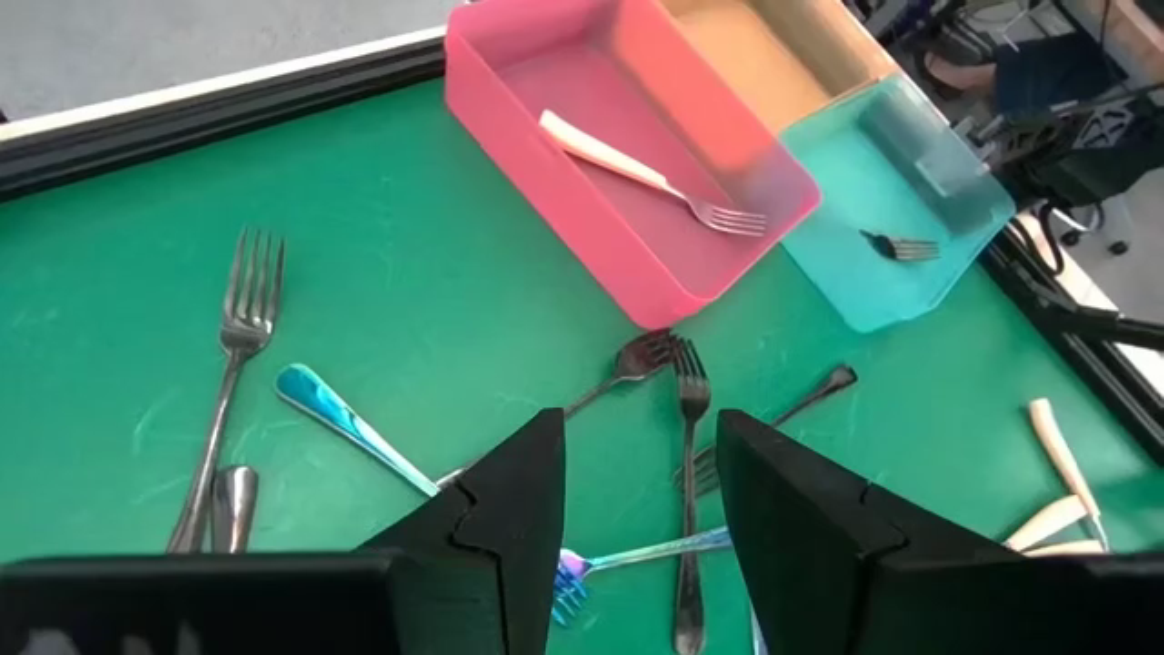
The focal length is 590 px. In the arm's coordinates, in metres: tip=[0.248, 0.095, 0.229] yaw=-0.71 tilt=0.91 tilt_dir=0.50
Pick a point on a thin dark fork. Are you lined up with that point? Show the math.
Thin dark fork: pixel (251, 297)
Going straight down, the gripper lands at: (421, 564)
Offset right in the image: about -0.108 m
Offset up in the image: about 0.130 m
Image right, in the arm's axes = (cos(yaw), sin(yaw)) = (cos(-0.71), sin(-0.71)) = (0.758, -0.652)
Image up, in the arm's axes = (-sin(yaw), cos(yaw)) = (0.652, 0.758)
Move = offset right * image right + offset up * image up = -0.108 * (0.758, -0.652) + 0.130 * (0.652, 0.758) = (0.003, 0.169) m
Target = tip + move = (0.248, 0.095) + (0.003, 0.169) = (0.251, 0.264) m
Length of the move = sqrt(0.003^2 + 0.169^2) = 0.169 m
Lined up (within 0.02 m)? 0.169 >= 0.02, so no
